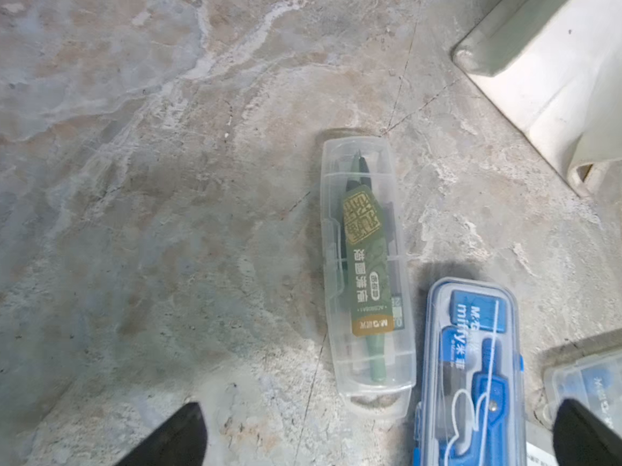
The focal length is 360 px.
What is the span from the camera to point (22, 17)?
0.670ft

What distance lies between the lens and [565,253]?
0.23 metres

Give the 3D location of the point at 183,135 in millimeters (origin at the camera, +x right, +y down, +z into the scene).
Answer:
(-65, -49, 204)

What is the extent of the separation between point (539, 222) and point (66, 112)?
0.28 m

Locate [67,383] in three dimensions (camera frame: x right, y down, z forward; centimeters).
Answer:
(-9.8, 5.7, 17.7)

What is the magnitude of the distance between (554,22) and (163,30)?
0.23 meters

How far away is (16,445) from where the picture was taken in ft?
0.56

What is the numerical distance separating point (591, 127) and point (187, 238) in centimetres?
26.8

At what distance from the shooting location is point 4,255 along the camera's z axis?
18.3 cm

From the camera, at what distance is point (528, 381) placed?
0.678 ft

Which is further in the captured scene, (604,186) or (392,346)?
(604,186)

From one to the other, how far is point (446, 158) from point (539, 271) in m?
0.10

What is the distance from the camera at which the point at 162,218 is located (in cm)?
19.5

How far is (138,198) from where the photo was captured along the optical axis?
195 millimetres

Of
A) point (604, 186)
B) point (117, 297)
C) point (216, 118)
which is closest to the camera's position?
point (117, 297)

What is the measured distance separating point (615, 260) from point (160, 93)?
1.043 ft

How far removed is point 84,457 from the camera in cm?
17.2

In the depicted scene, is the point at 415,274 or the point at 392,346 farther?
the point at 415,274

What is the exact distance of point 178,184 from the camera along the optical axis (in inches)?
7.83

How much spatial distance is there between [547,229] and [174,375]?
0.781 ft

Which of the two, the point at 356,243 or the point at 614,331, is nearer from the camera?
the point at 356,243

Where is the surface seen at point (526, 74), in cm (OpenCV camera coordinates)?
(14.9, -10.3, 22.0)

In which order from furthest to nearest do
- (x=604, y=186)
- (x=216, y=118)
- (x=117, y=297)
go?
1. (x=604, y=186)
2. (x=216, y=118)
3. (x=117, y=297)
